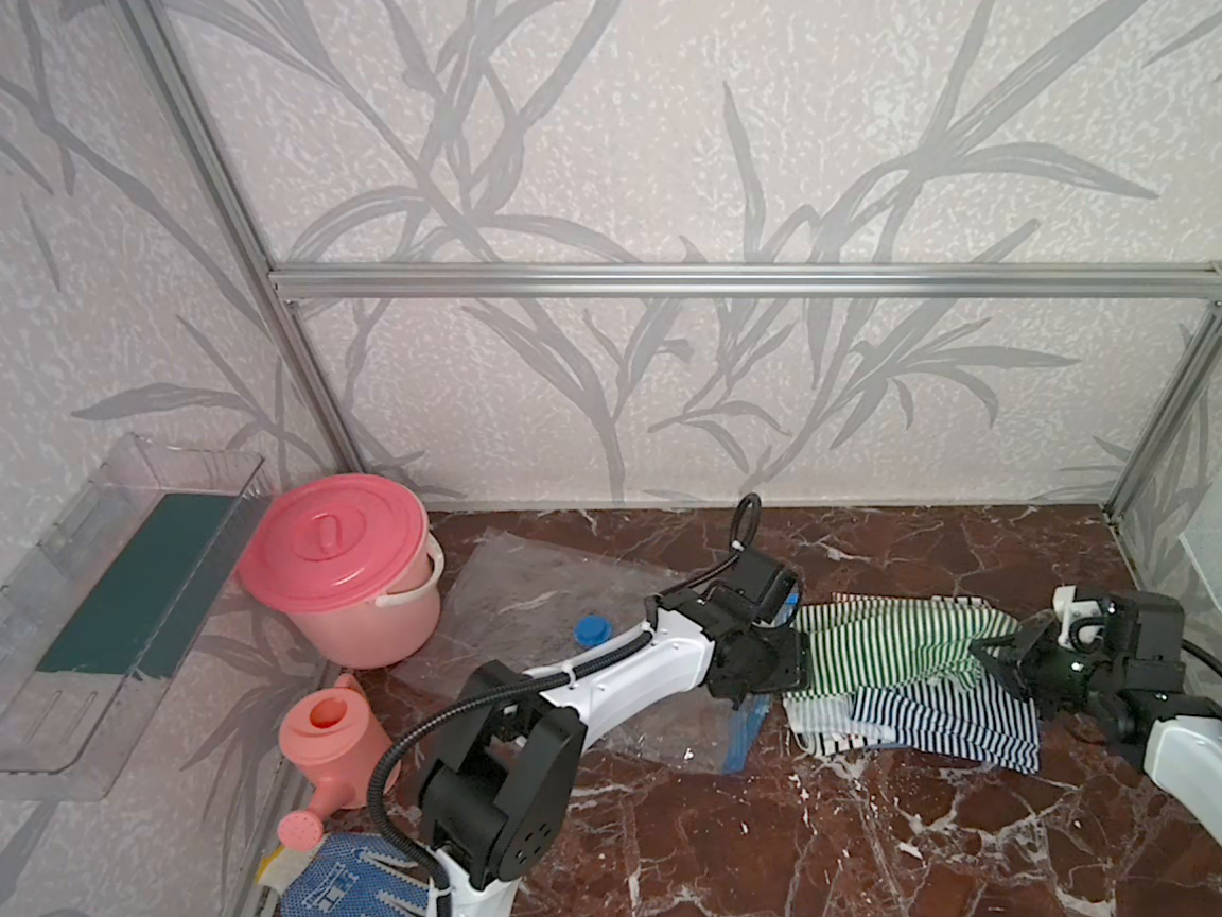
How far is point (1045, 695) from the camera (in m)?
0.789
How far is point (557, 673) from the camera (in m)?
0.555
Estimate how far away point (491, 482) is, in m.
1.237
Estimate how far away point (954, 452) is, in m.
1.208
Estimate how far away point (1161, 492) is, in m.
1.177
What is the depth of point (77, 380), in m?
0.703
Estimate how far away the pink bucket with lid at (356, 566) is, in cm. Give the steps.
True size ≈ 22.5 cm
Opposite edges: (298, 636), (415, 497)
Size in the image = √((415 − 298)² + (636 − 497)²) = 182 px
Focal length ≈ 780 px
Depth = focal length × true size / size in the image = 780 × 22.5 / 182 = 96.4 cm
